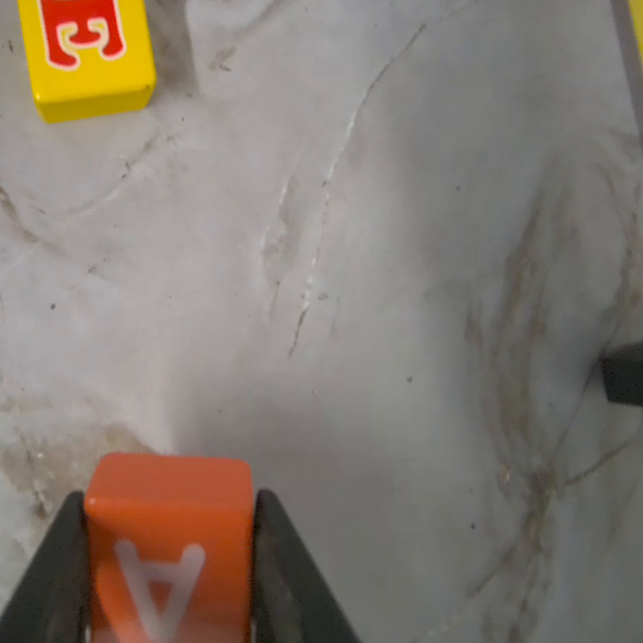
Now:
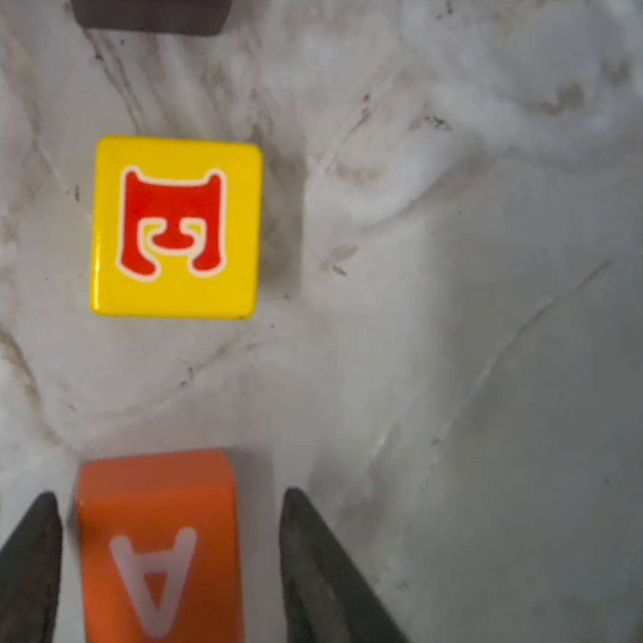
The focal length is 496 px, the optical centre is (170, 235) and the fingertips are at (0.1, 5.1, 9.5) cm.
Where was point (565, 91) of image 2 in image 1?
out of view
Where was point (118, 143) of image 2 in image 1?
out of view
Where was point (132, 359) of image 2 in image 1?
[80, 164]
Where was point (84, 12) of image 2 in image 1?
out of view
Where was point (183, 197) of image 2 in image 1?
[86, 4]
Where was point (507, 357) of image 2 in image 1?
[364, 109]
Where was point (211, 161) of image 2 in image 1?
out of view
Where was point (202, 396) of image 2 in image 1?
[141, 183]
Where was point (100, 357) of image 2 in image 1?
[55, 168]
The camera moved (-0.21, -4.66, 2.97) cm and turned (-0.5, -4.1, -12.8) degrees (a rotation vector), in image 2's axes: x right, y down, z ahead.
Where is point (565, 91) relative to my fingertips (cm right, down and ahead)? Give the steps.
In image 1: out of view, so can't triangulate
Depth: about 11.2 cm
Right of the camera: about 8.9 cm
Down from the camera: about -3.0 cm
Offset = (right, down, depth) - fingertips = (8.9, -3.0, 11.2) - (0.1, 5.1, 9.5) = (8.8, -8.1, 1.7) cm
Would closing now pinch that exact spot? no
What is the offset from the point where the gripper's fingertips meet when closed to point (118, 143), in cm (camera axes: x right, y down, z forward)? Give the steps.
In image 1: out of view, so can't triangulate
Depth: about 8.4 cm
Right of the camera = (x - centre x) * depth / focal length = (118 - 170) * 8.4 / 496 = -0.9 cm
Down from the camera = (y - centre y) * depth / focal length = (143 - 235) * 8.4 / 496 = -1.6 cm
Offset = (right, down, depth) - fingertips = (-0.9, -1.6, 8.4) - (0.1, 5.1, 9.5) = (-1.0, -6.7, -1.1) cm
Would closing now pinch that exact spot? no
